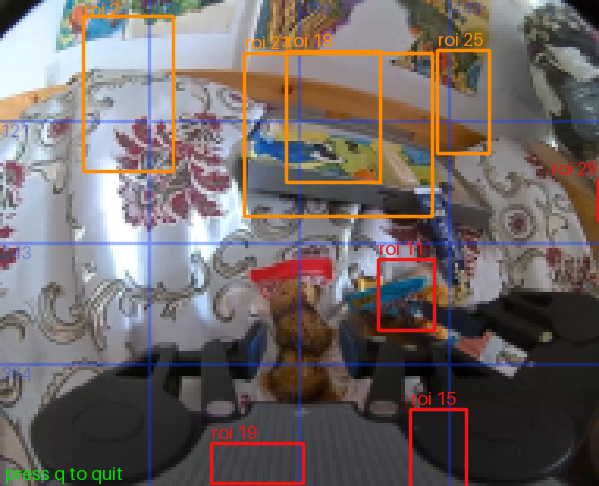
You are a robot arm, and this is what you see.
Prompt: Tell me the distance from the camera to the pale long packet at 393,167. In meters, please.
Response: 0.363

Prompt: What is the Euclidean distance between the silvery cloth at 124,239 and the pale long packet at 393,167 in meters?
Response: 0.343

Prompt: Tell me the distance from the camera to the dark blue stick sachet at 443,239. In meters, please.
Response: 0.293

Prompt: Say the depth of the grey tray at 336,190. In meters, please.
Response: 0.320

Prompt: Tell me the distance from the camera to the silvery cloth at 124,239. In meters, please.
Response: 0.199

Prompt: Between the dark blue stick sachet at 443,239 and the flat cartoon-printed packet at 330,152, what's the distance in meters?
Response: 0.248

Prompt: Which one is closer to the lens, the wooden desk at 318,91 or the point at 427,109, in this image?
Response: wooden desk at 318,91

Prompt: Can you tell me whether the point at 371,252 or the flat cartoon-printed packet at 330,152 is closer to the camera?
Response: point at 371,252

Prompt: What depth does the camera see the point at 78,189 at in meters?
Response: 0.177

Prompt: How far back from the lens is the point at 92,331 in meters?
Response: 0.134

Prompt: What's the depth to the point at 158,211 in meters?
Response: 0.248

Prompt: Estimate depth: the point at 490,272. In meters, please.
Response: 0.306

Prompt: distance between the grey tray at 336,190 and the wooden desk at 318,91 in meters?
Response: 0.277

